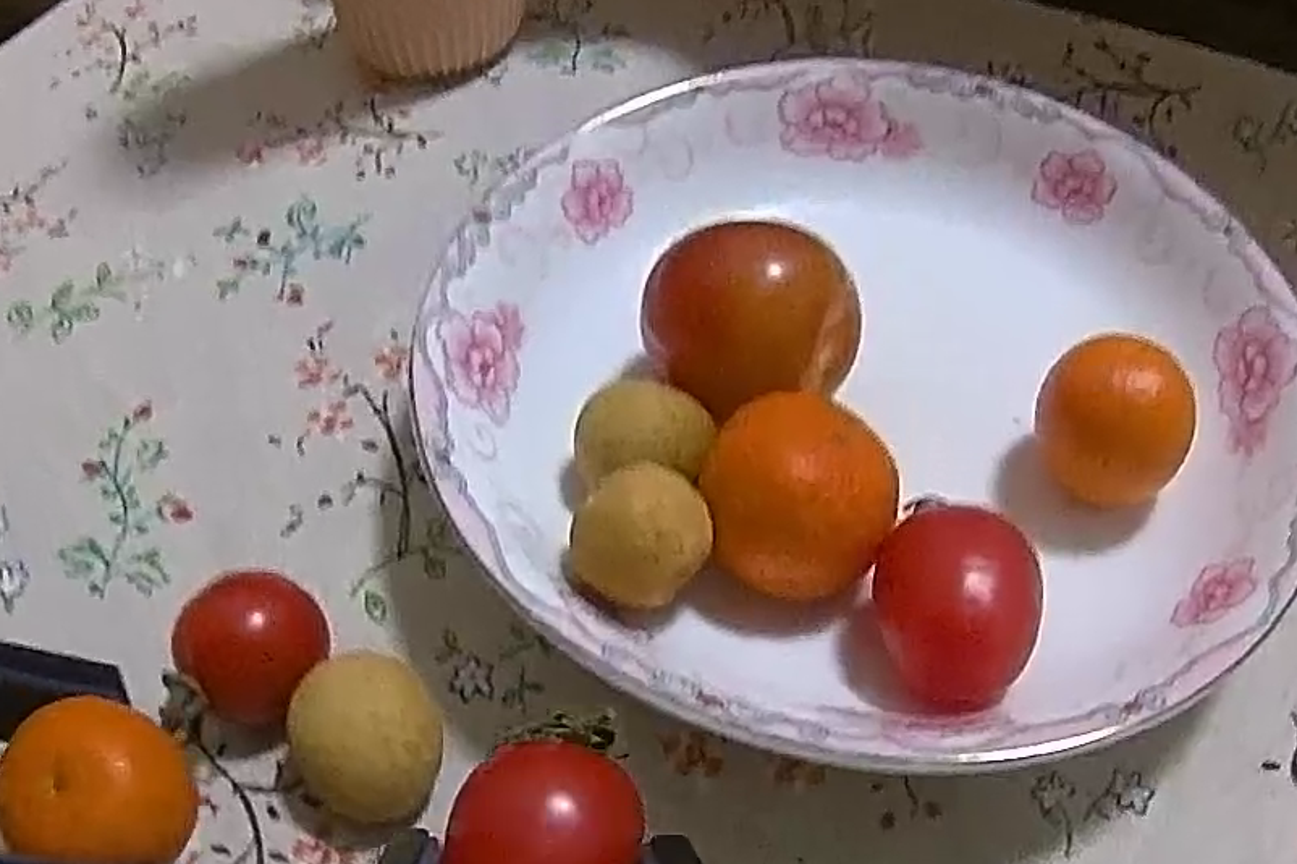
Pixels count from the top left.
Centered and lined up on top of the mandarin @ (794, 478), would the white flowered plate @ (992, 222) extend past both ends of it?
yes
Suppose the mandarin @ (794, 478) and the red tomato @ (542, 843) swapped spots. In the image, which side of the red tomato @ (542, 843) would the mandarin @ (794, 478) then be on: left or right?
left
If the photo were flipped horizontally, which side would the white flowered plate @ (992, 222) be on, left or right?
left
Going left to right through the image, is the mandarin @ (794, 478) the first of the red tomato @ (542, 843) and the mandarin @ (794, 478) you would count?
no
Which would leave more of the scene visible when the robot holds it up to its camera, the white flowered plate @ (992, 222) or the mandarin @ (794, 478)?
the mandarin
